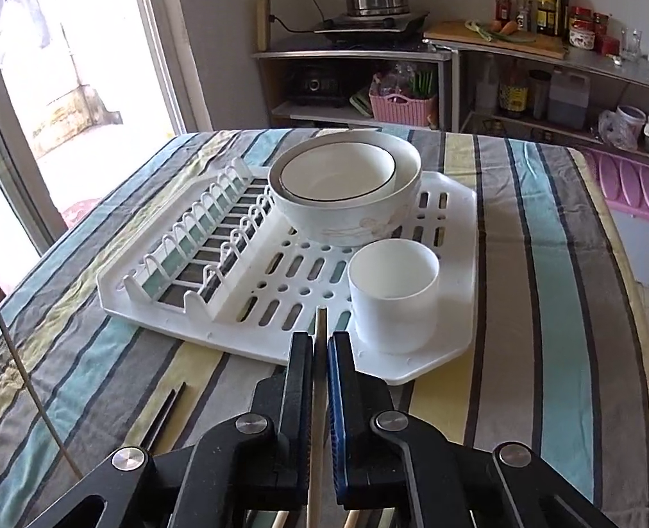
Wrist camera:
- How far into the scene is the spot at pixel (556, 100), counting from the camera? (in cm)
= 119.0
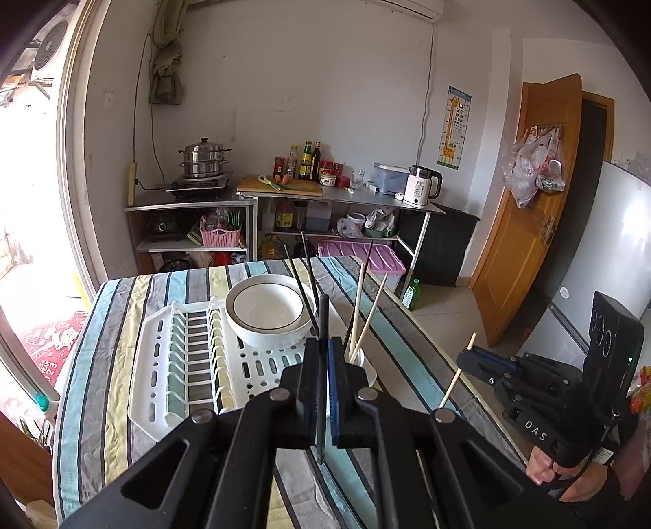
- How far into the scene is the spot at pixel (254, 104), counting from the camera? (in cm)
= 125.2
